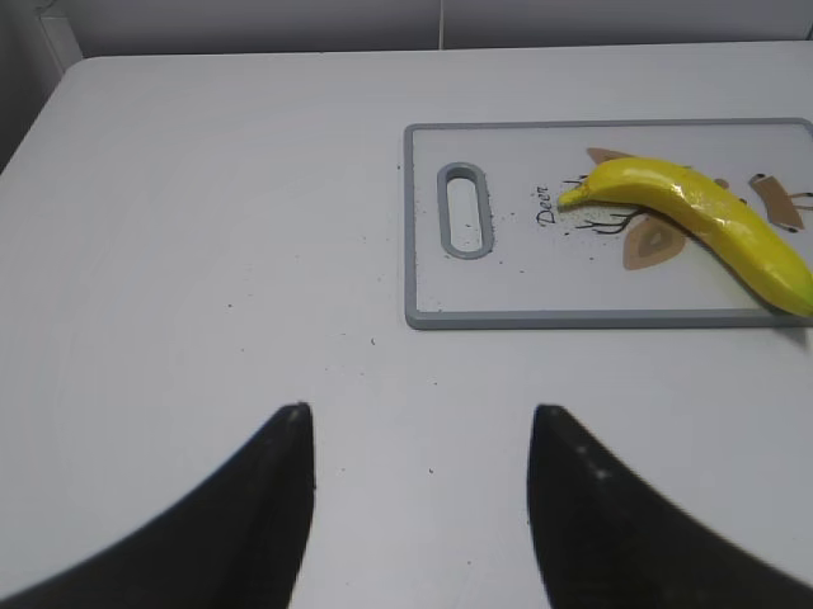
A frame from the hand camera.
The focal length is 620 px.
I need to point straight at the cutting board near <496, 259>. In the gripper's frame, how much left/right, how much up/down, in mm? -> right: 59 and down: 70
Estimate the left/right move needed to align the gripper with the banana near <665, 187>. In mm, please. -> right: 184
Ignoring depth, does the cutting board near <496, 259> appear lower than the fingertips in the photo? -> no
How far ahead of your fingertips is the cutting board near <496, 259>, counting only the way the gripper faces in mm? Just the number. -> 335
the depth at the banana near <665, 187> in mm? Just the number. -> 463
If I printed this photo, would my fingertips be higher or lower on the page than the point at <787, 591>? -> higher
